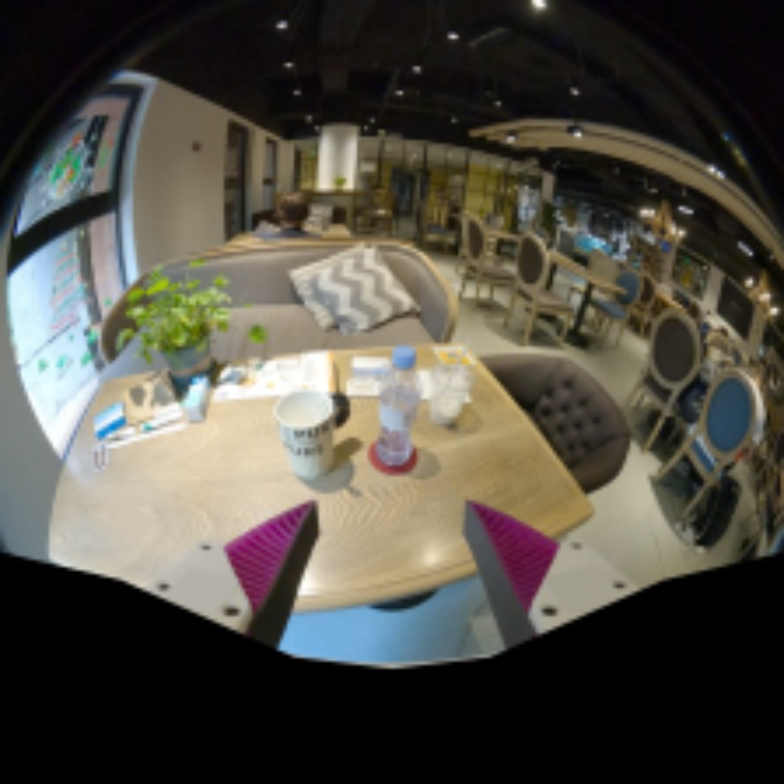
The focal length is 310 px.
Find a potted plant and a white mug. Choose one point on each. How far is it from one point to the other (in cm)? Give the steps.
Potted plant: pixel (173, 320), depth ≈ 51.6 cm
White mug: pixel (309, 449), depth ≈ 43.9 cm
Difference in the image plane ≈ 42.3 cm
Depth difference = 51.6 - 43.9 = 7.7 cm
Distance = sqrt(difference in the image plane^2 + depth difference^2) = sqrt(42.3^2 + 7.7^2) = 43.0 cm
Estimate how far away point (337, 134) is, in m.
3.58
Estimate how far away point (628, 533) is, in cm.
106.5
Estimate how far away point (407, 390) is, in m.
0.43
